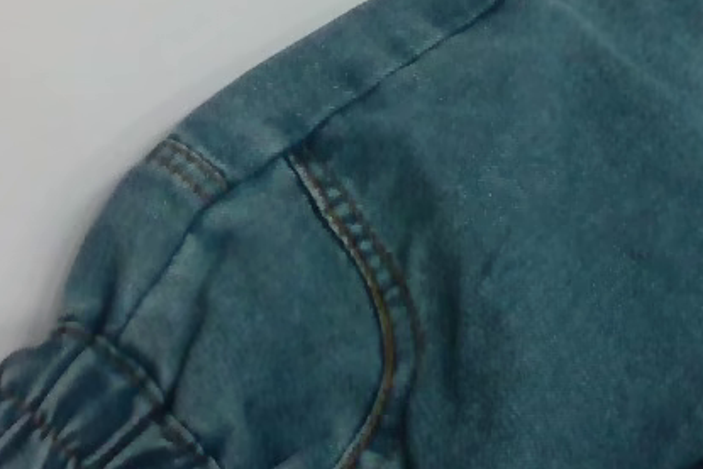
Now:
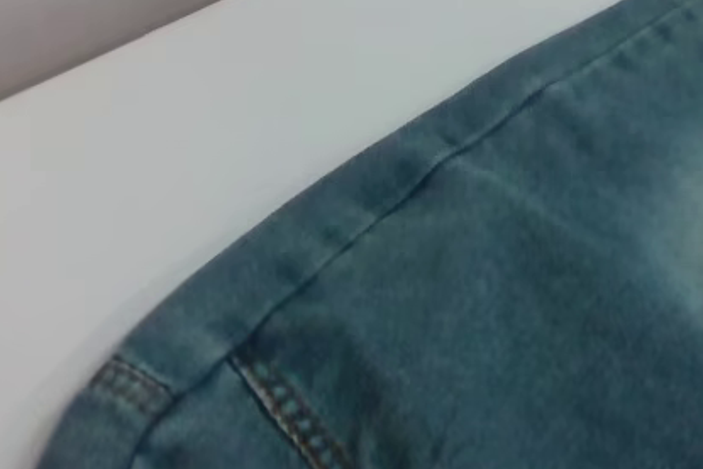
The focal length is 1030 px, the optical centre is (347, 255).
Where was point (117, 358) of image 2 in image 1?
[175, 137]
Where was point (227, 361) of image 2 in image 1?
[283, 157]
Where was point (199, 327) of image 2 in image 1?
[257, 120]
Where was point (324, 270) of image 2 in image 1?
[387, 80]
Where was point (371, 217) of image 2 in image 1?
[439, 34]
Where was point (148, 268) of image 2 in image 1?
[209, 55]
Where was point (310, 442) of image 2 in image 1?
[360, 246]
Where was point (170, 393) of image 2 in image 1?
[225, 179]
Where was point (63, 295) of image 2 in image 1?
[123, 70]
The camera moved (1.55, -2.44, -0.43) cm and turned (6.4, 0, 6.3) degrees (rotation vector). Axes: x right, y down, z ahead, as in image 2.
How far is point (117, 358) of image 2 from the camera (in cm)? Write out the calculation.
In image 1: (175, 137)
Lens distortion: small
Without the rotation = (175, 137) rotated by (-6.4, 0, -6.3) degrees = (170, 272)
Parallax in y = 272 − 358 = -86 px
Pixels from centre = 272 − 255 = 17 px
Depth = (focal length × move down − pixels from centre × move ahead) / parallax = (1030 × (-2.44) − 17 × (-0.43)) / (-86) = (-2513.2 − (-7.31)) / (-86) = -2505.89 / (-86) = 29.1 cm
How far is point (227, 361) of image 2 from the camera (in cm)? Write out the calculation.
In image 1: (283, 157)
Lens distortion: small
Without the rotation = (283, 157) rotated by (-6.4, 0, -6.3) degrees = (279, 280)
Parallax in y = 280 − 361 = -81 px
Pixels from centre = 280 − 255 = 25 px
Depth = (focal length × move down − pixels from centre × move ahead) / parallax = (1030 × (-2.44) − 25 × (-0.43)) / (-81) = (-2513.2 − (-10.75)) / (-81) = -2502.45 / (-81) = 30.9 cm
